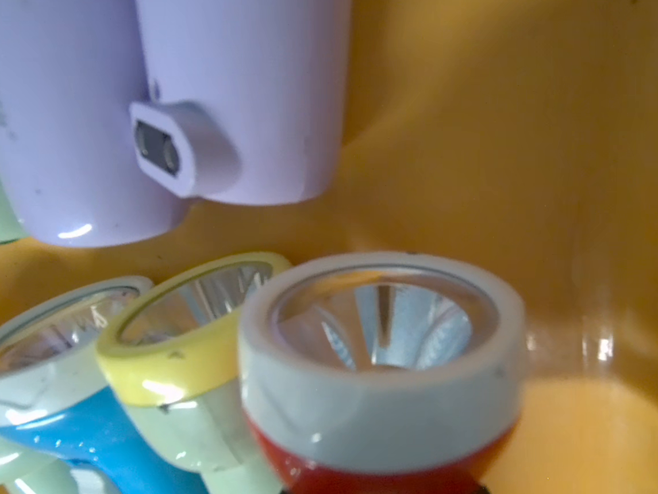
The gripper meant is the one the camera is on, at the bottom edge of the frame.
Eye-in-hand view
- Please estimate the fingertips' distance from the blue flashlight.
A. 15.6cm
B. 8.2cm
C. 4.3cm
- B
